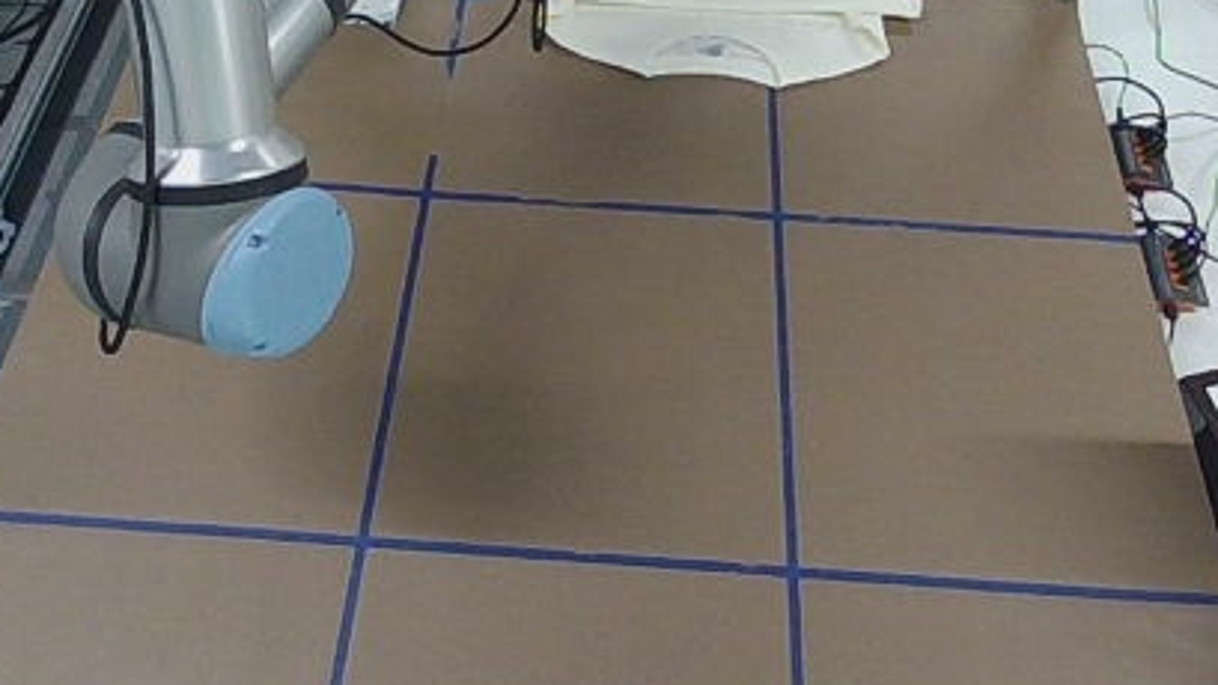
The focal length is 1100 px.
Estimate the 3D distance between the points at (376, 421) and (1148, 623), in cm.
73.4
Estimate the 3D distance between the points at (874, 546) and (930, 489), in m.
0.08
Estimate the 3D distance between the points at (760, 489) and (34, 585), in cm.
67.7
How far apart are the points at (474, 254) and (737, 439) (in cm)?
34.6
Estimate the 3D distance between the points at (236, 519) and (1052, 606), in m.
0.75
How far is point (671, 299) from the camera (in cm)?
117.5
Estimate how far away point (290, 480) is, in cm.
105.7
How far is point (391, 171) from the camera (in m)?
1.27
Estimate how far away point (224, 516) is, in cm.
103.4
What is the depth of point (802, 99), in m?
1.34
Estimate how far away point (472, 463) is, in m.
1.07
